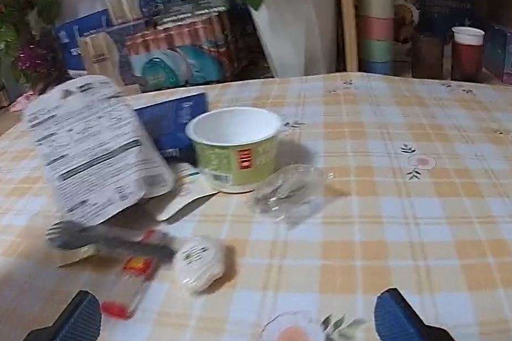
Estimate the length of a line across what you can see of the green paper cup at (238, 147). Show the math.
True span ≈ 7.7 cm
Edges: (197, 162), (278, 134)
Span in the image = √((278 − 197)² + (162 − 134)²) = 86 px
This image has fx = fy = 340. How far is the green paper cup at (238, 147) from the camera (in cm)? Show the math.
Distance from the camera = focal length × true span / span in the image = 340 × 7.7 / 86 = 30.4 cm
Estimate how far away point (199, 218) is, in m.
0.295
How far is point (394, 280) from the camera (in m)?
0.208
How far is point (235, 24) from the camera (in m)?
0.660
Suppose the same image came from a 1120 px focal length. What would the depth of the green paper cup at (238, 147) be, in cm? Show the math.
Distance from the camera = focal length × true span / span in the image = 1120 × 7.7 / 86 = 100.3 cm
